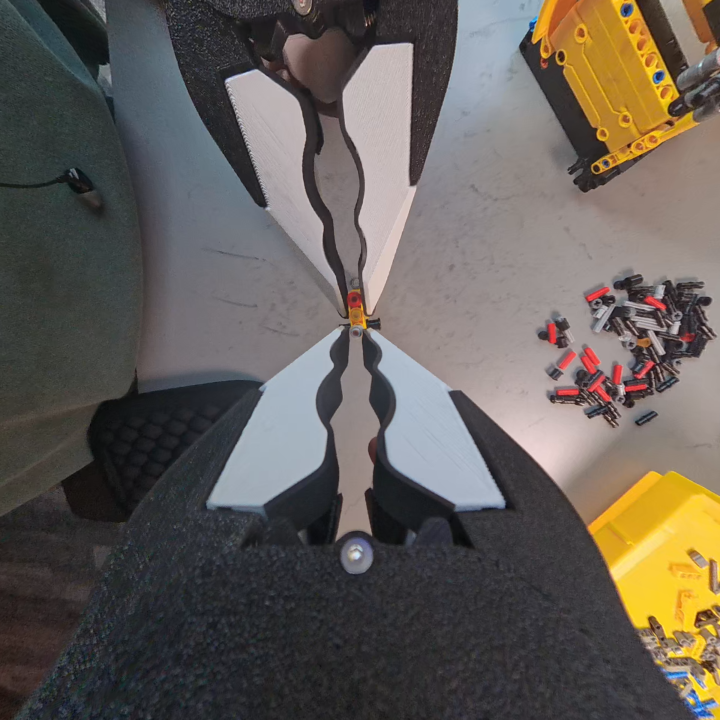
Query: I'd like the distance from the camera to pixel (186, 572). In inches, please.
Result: Maybe 2.1 inches.
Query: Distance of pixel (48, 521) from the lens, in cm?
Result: Looks like 125.0 centimetres.
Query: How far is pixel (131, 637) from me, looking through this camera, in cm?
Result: The depth is 4.3 centimetres.
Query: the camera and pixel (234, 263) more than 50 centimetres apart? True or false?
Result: false
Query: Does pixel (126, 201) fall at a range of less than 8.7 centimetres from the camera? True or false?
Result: false
